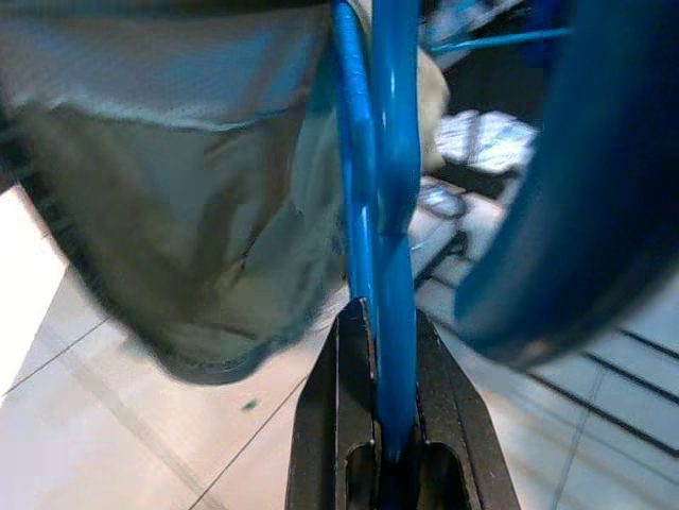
<question>What's the camera depth reading for pixel 448,474? (in metres) Digits only.</question>
<answer>0.064</answer>
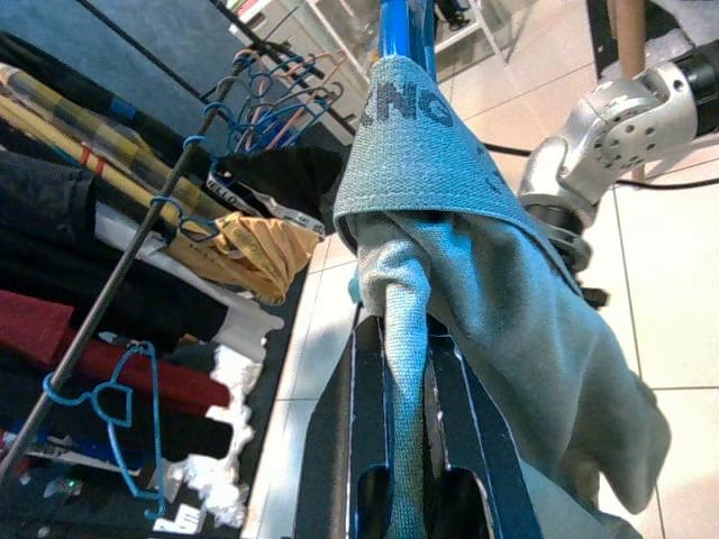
<question>What's the camera depth reading for pixel 108,243? (in metres) Digits only.</question>
<answer>0.826</answer>
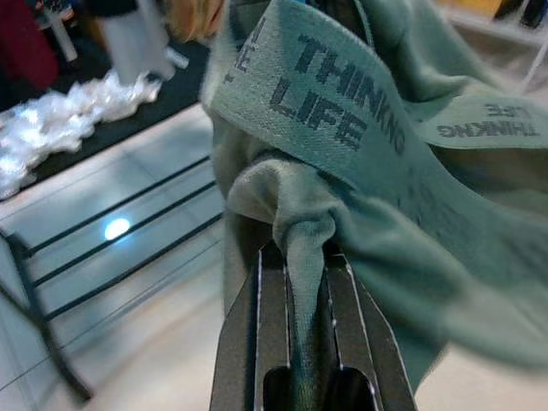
<question>What's the camera depth reading for pixel 145,290? (in metres) Digits only.</question>
<answer>0.944</answer>
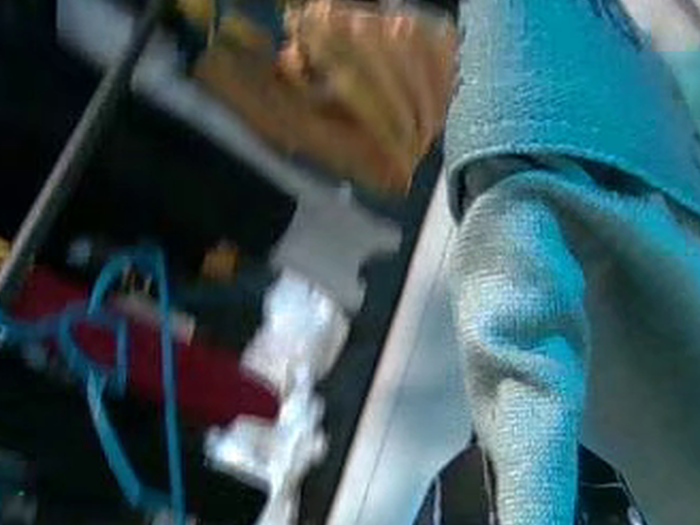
<question>What's the camera depth reading for pixel 30,69? (in metres) Digits only.</question>
<answer>0.854</answer>
